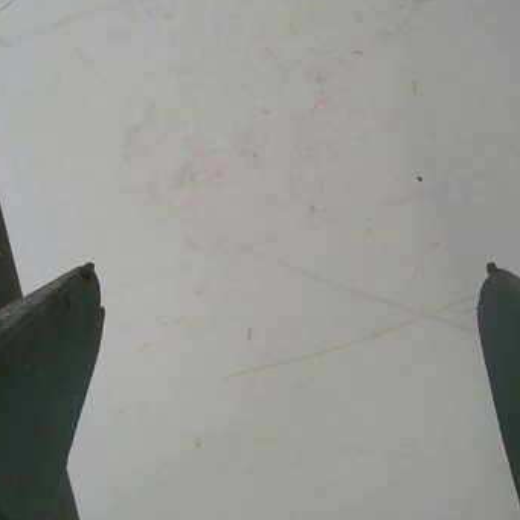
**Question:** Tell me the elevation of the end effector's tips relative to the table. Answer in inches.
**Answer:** 8.2

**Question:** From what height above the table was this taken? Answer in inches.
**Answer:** 14.1

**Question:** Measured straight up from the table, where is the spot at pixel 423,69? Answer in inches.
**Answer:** 0.0

